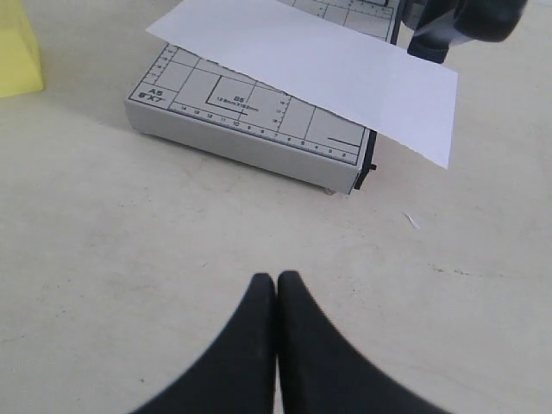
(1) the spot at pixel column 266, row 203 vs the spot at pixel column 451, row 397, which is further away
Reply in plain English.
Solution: Probably the spot at pixel column 266, row 203.
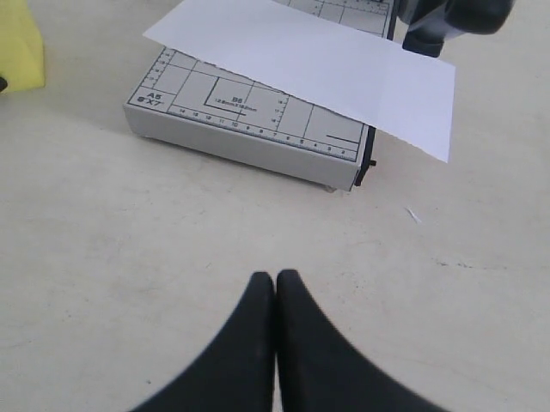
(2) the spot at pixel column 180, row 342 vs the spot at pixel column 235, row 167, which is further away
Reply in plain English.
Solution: Probably the spot at pixel column 235, row 167.
